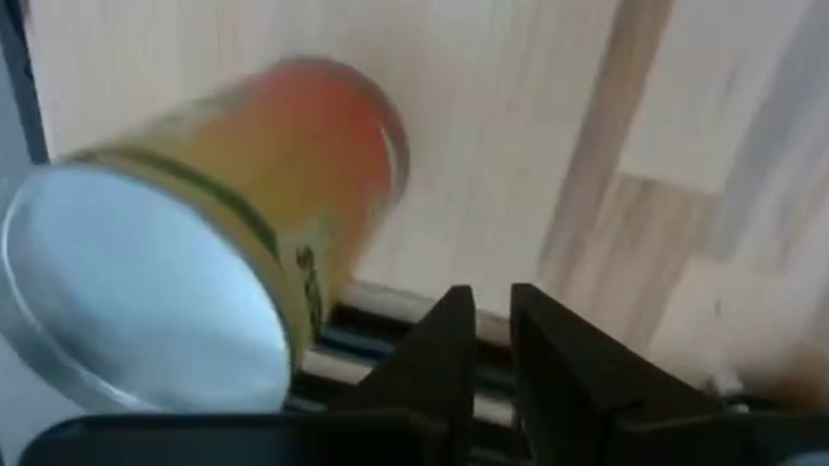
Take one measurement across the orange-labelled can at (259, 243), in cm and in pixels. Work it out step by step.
Actual size: about 11.8 cm
Opposite edges: (16, 352), (410, 176)
Size in the image = sqrt((410 - 16)^2 + (352 - 176)^2) = 432 px
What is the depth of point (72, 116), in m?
0.203
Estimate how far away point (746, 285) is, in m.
0.236
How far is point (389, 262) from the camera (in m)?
0.208
